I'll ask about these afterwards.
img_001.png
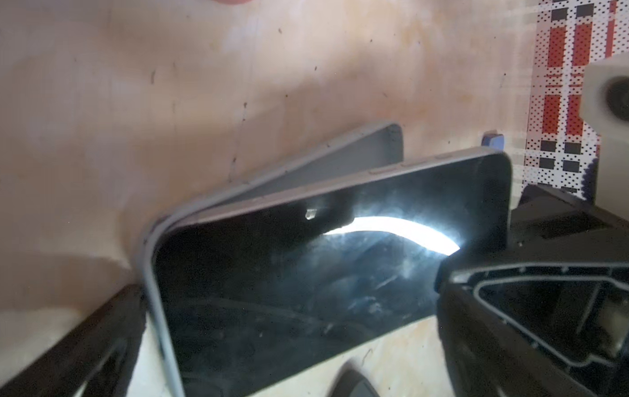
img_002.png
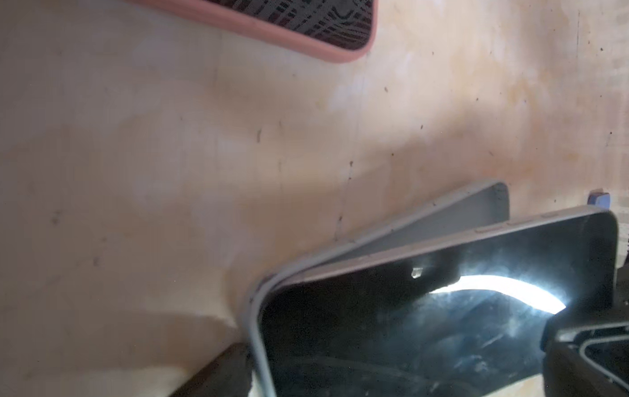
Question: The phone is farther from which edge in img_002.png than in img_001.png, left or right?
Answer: left

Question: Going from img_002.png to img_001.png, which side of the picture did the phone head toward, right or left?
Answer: left

